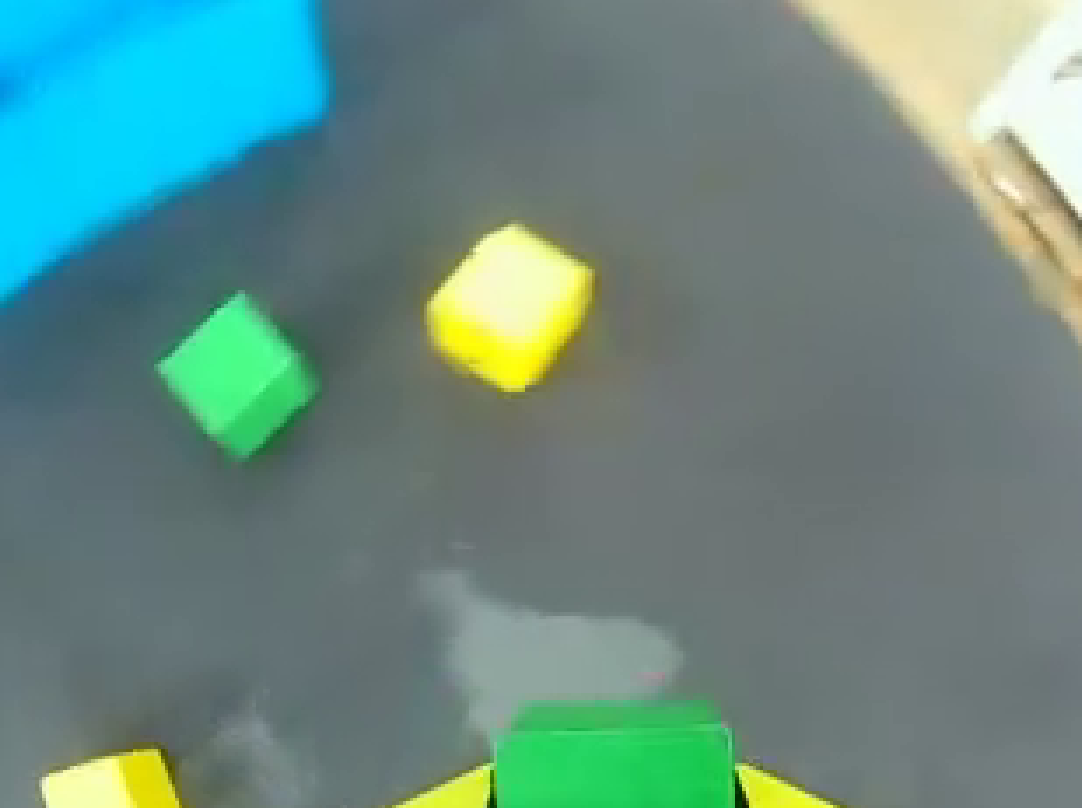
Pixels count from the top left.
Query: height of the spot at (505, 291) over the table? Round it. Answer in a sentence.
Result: It's 1 in up.
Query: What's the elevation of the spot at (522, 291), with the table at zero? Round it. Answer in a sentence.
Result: It's 1 in up.
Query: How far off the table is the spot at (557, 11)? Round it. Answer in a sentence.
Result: Its height is 0 in.
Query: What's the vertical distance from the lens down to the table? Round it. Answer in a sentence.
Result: The camera is at 8 in.
